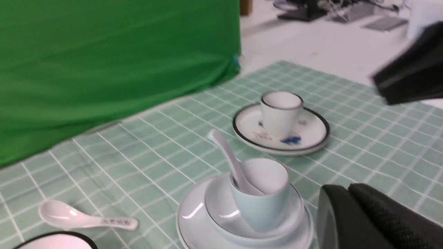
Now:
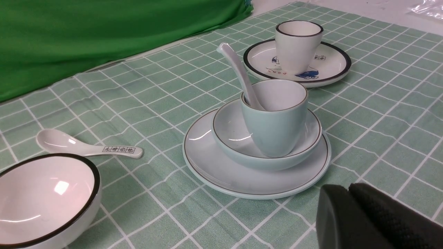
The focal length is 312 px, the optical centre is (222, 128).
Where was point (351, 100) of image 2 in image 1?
[332, 169]
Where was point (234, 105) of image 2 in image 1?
[223, 180]
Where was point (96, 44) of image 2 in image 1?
[95, 107]
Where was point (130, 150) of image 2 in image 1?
[126, 222]
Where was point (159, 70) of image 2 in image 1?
[153, 132]
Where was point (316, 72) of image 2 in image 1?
[299, 138]
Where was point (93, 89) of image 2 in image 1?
[91, 154]
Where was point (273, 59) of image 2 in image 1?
[259, 123]
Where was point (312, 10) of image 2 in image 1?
[294, 70]
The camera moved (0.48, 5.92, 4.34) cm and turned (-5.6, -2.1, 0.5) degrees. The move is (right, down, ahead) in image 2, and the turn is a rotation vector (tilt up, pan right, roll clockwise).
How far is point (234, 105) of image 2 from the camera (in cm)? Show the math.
In image 1: (223, 180)
Lens distortion: small
Corrected for the turn = (223, 180) rotated by (5.6, 2.1, -0.5) degrees = (235, 149)
Shift in y = 149 - 105 = 44 px
Pixels from centre = 149 - 128 = 21 px
Depth = (focal length * move down - pixels from centre * move ahead) / shift = (312 * 5.92 - 21 * 4.34) / 44 = (1847.04 - 91.14) / 44 = 1755.9 / 44 = 39.9 cm
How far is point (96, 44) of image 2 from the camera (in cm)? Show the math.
In image 1: (95, 107)
Lens distortion: small
Corrected for the turn = (95, 107) rotated by (5.6, 2.1, -0.5) degrees = (107, 78)
Shift in y = 78 - 44 = 34 px
Pixels from centre = 78 - 128 = -50 px
Depth = (focal length * move down - pixels from centre * move ahead) / shift = (312 * 5.92 - (-50) * 4.34) / 34 = (1847.04 - (-217)) / 34 = 2064.04 / 34 = 60.7 cm
